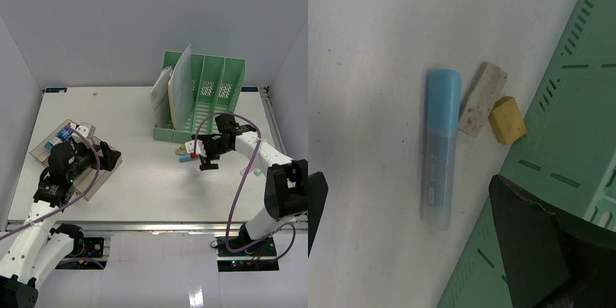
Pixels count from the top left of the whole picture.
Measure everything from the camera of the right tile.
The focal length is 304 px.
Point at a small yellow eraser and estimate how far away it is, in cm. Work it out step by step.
Position in the image: (506, 119)
Opposite edges: (497, 101), (514, 140)
Size in pixels = sqrt((514 - 497)**2 + (140 - 101)**2) = 43 px
Physical size ~ 3.4 cm
Distance from the camera = focal length * physical size / size in pixels = 304 * 3.4 / 43 = 24.0 cm
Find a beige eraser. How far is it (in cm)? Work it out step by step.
Position in the image: (482, 109)
Opposite edges: (463, 132), (497, 66)
Size in pixels = sqrt((497 - 463)**2 + (132 - 66)**2) = 74 px
Physical size ~ 5.4 cm
Distance from the camera = focal length * physical size / size in pixels = 304 * 5.4 / 74 = 22.2 cm
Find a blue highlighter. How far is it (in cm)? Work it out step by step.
Position in the image: (438, 158)
Opposite edges: (437, 229), (444, 69)
Size in pixels = sqrt((444 - 437)**2 + (229 - 69)**2) = 160 px
Physical size ~ 11.7 cm
Distance from the camera = focal length * physical size / size in pixels = 304 * 11.7 / 160 = 22.2 cm
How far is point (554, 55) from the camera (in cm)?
24.6
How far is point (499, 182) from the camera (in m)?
0.133
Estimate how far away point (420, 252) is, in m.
0.249
